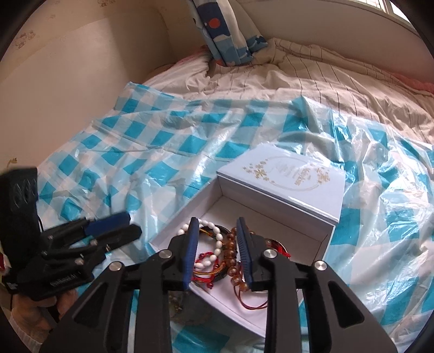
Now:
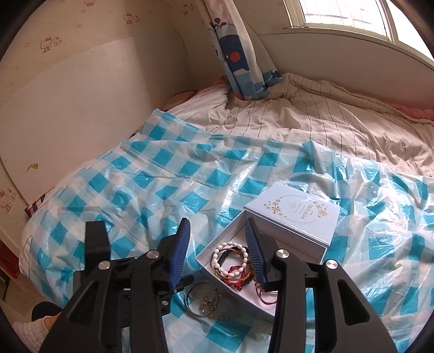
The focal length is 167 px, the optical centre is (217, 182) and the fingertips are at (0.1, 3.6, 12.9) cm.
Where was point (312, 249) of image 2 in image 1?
[315, 228]
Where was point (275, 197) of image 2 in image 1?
[259, 159]
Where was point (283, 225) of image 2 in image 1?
[270, 194]
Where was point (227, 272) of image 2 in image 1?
[195, 262]
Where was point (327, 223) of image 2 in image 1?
[331, 191]
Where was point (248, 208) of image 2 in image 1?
[223, 174]
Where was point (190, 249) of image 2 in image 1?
[151, 230]
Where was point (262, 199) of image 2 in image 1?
[242, 162]
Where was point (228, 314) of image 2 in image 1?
[198, 318]
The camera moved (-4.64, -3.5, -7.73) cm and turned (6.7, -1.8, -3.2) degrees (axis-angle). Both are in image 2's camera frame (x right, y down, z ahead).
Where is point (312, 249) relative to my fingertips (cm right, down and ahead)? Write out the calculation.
In image 1: (315, 228)
Lens distortion: too large to triangulate
Estimated depth ≈ 23.7 cm
Right of the camera ≈ 16.4 cm
Down from the camera ≈ 11.6 cm
From the fingertips = (right, down, depth) - fingertips = (16.4, 11.6, 23.7) - (0.1, 3.6, 12.9) = (16.3, 8.0, 10.8) cm
Would the fingertips close on that exact spot? no
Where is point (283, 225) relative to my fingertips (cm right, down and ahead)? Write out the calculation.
In image 1: (270, 194)
Lens distortion: small
Without the rotation = (270, 194) rotated by (-6.7, 1.8, 3.2) degrees = (275, 217)
Shift in x = 275 - 283 = -8 px, too small to triangulate
Estimated depth ≈ 27.0 cm
Right of the camera ≈ 11.4 cm
Down from the camera ≈ 7.6 cm
From the fingertips = (right, down, depth) - fingertips = (11.4, 7.6, 27.0) - (0.1, 3.6, 12.9) = (11.3, 4.0, 14.1) cm
Would the fingertips close on that exact spot? no
